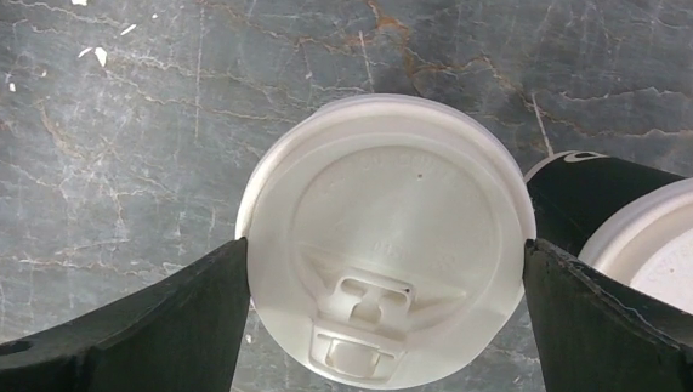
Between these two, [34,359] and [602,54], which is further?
[602,54]

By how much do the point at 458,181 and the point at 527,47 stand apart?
13.8 cm

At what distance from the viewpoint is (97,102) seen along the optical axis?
0.818 ft

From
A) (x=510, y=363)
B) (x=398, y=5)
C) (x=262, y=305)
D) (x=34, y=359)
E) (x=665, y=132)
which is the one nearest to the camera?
(x=34, y=359)

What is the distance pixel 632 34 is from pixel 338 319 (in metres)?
0.205

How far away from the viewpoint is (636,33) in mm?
244

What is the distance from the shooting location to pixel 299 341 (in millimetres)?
155

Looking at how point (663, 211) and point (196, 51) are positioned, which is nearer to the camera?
point (663, 211)

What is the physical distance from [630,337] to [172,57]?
22.2 centimetres

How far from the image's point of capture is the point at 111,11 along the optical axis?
0.778ft

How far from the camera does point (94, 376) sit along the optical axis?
7.4cm

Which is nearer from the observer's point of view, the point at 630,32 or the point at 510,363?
the point at 630,32

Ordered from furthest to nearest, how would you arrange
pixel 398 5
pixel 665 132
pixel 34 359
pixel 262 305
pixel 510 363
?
1. pixel 510 363
2. pixel 665 132
3. pixel 398 5
4. pixel 262 305
5. pixel 34 359

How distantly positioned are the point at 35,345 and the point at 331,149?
3.01 inches

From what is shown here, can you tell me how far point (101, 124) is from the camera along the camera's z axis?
0.253 meters

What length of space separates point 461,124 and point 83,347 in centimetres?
9.9

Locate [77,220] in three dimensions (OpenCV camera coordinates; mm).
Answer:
(-130, 12, 267)

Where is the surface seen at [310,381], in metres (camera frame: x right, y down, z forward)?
(-0.020, 0.105, 0.301)

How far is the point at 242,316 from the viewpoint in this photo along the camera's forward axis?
144 millimetres

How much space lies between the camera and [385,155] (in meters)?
0.137

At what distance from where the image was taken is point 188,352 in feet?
0.351

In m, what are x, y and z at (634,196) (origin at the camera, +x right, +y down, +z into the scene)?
(0.101, 0.000, 0.175)

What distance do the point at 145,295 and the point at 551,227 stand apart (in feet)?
0.530
